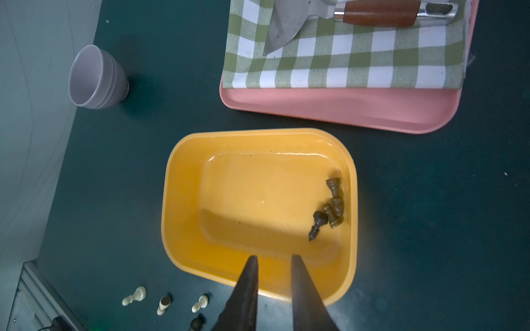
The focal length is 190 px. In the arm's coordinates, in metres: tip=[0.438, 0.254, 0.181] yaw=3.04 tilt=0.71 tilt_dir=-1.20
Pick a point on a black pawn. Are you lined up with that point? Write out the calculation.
Black pawn: pixel (321, 217)
Spot straight below the gripper: (313, 224)
Error right in the picture ≈ 0.010 m
Error up in the picture ≈ 0.009 m
Picture right, in the arm's axes = (cos(yaw), sin(yaw)) = (cos(3.04), sin(3.04)) = (-0.995, 0.101)
Picture up, in the arm's axes = (-sin(yaw), cos(yaw)) = (-0.101, -0.995)
Move = error right × picture right + error up × picture up = 0.010 × (-0.995, 0.101) + 0.009 × (-0.101, -0.995) = (-0.011, -0.008) m
New position = tip + move = (0.438, 0.254) + (-0.011, -0.008) = (0.427, 0.246) m
Distance to move = √((-0.011)² + (-0.008)²) = 0.014 m
Lined up (within 0.02 m)? 0.014 < 0.02, so yes
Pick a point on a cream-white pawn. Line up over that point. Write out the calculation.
Cream-white pawn: pixel (140, 292)
Spot straight below the gripper: (313, 224)
Error right in the picture ≈ -0.315 m
Error up in the picture ≈ -0.134 m
Picture right, in the arm's axes = (cos(yaw), sin(yaw)) = (cos(3.04), sin(3.04)) = (-0.995, 0.101)
Picture up, in the arm's axes = (-sin(yaw), cos(yaw)) = (-0.101, -0.995)
Move = error right × picture right + error up × picture up = -0.315 × (-0.995, 0.101) + (-0.134) × (-0.101, -0.995) = (0.327, 0.102) m
New position = tip + move = (0.438, 0.254) + (0.327, 0.102) = (0.765, 0.356) m
Distance to move = √(0.327² + 0.102²) = 0.343 m
Already lined up (within 0.02 m)? 0.343 ≥ 0.02, so no
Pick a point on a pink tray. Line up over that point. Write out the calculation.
Pink tray: pixel (409, 111)
Spot straight below the gripper: (313, 224)
Error right in the picture ≈ 0.112 m
Error up in the picture ≈ 0.126 m
Picture right, in the arm's axes = (cos(yaw), sin(yaw)) = (cos(3.04), sin(3.04)) = (-0.995, 0.101)
Picture up, in the arm's axes = (-sin(yaw), cos(yaw)) = (-0.101, -0.995)
Move = error right × picture right + error up × picture up = 0.112 × (-0.995, 0.101) + 0.126 × (-0.101, -0.995) = (-0.124, -0.114) m
New position = tip + move = (0.438, 0.254) + (-0.124, -0.114) = (0.314, 0.140) m
Distance to move = √((-0.124)² + (-0.114)²) = 0.168 m
Already lined up (within 0.02 m)? 0.168 ≥ 0.02, so no
